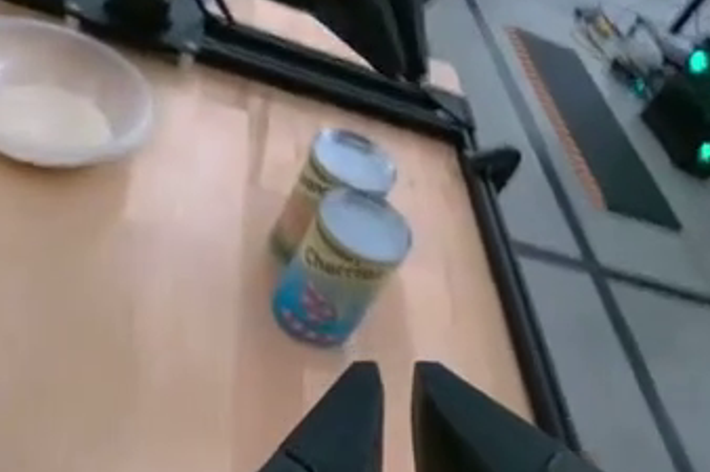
From the lens, the blue-labelled can at x=341, y=273 is about 450 millimeters away.
The greenish can at x=335, y=170 lies roughly 389 millimeters from the fingertips.
The lateral move that lines the hand up with the blue-labelled can at x=341, y=273 is 7 millimeters left.
